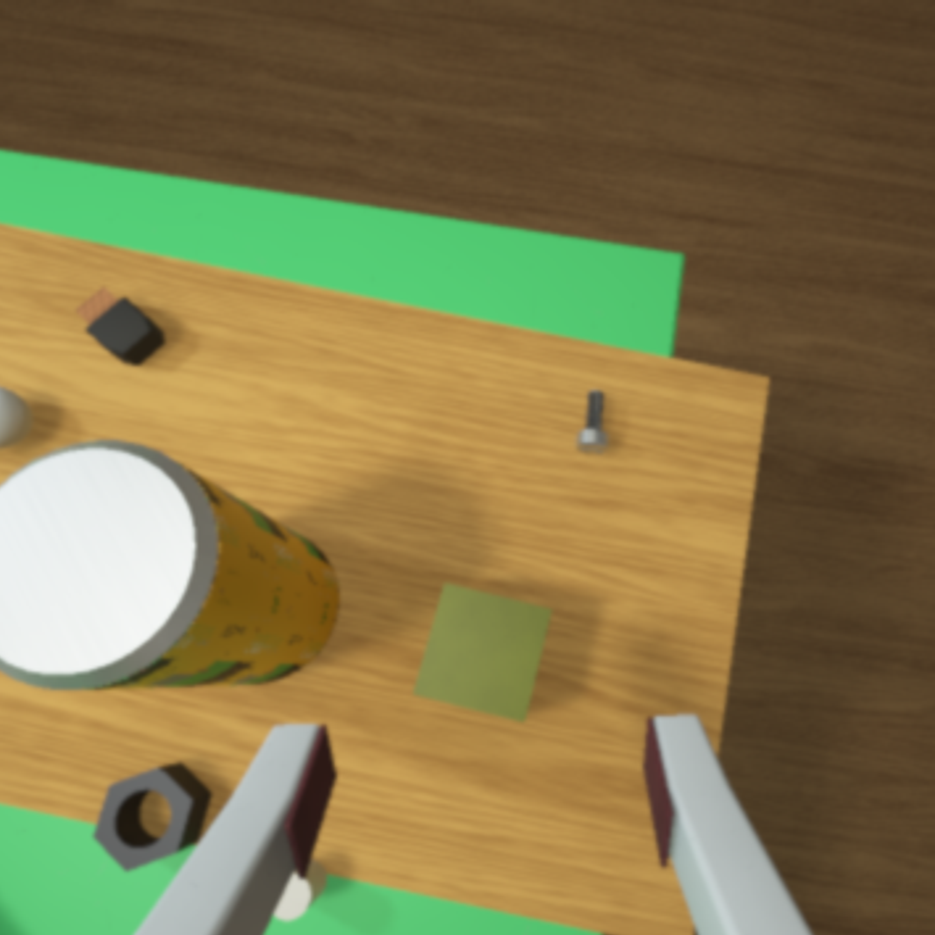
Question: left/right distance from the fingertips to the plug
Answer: left 17.3 cm

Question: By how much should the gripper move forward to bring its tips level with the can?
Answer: 4.6 cm

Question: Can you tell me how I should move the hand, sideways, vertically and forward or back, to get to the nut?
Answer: left 14.9 cm, down 11.9 cm and forward 8.0 cm

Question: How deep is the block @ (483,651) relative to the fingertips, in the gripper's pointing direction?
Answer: 9.5 cm

